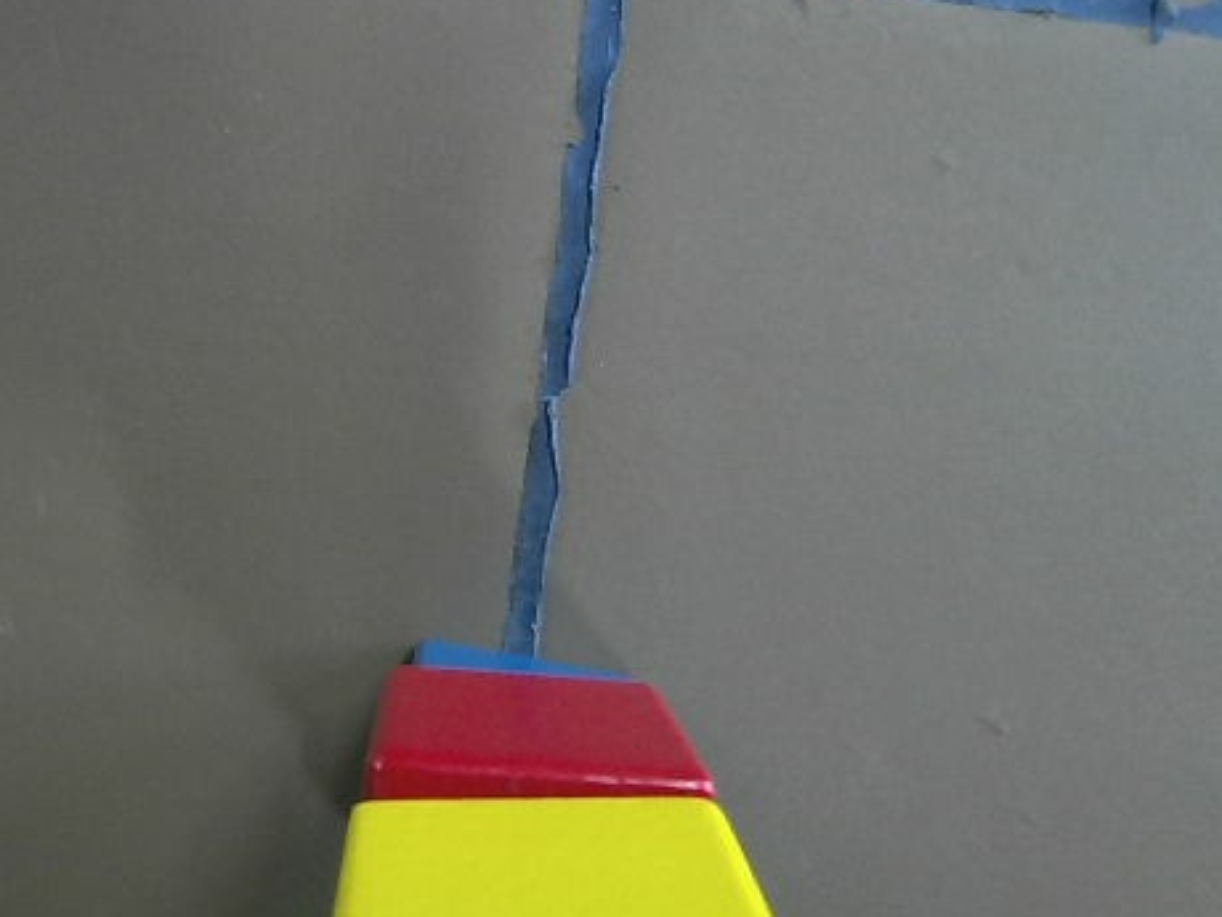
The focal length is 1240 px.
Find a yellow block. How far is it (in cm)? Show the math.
Position in the image: (458, 881)
Endpoints: (341, 879), (753, 879)
Span in pixels = 753 − 341 = 412 px
Actual span ≈ 5.0 cm
Distance = focal length × actual span ÷ span in pixels = 1240 × 5.0 ÷ 412 = 15.0 cm
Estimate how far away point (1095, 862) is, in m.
0.28
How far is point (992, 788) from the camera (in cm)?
27.7
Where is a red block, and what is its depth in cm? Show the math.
Position in the image: (458, 734)
Endpoints: (373, 733), (684, 733)
Span in pixels = 684 − 373 = 311 px
Actual span ≈ 4.9 cm
Distance = focal length × actual span ÷ span in pixels = 1240 × 4.9 ÷ 311 = 19.5 cm
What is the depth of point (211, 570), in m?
0.28
